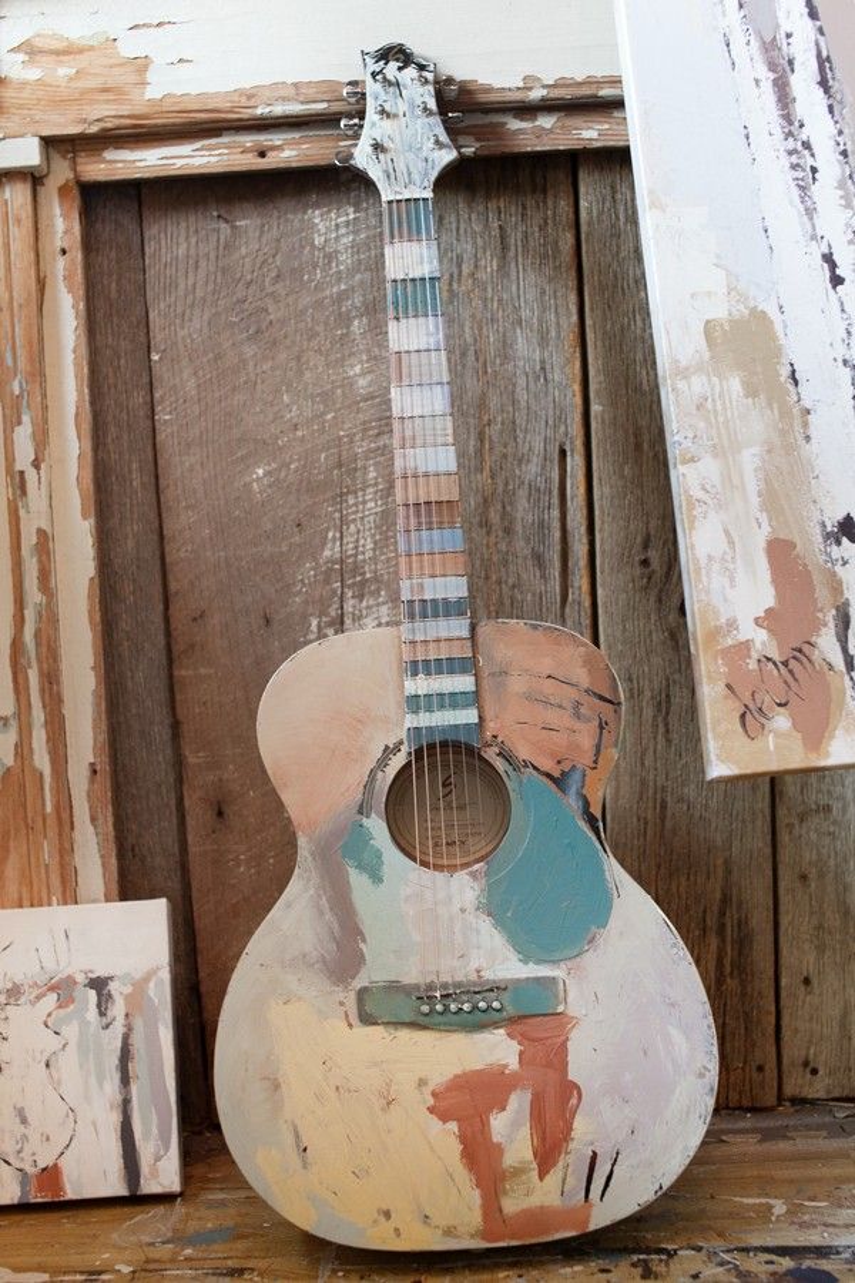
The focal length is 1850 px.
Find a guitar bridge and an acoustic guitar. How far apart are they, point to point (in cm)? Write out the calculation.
Guitar bridge: at (460, 1002), depth ≈ 147.7 cm
Acoustic guitar: at (455, 874), depth ≈ 150.4 cm
Difference across the image ≈ 9.9 cm
Depth difference = 150.4 - 147.7 = 2.7 cm
Distance = √(difference across the image² + depth difference²) = √(9.9² + 2.7²) = 10.3 cm
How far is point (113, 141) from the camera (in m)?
1.72
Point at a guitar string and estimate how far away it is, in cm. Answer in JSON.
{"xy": [429, 516], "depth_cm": 156.0}
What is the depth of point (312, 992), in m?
1.49
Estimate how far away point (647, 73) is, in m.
1.59
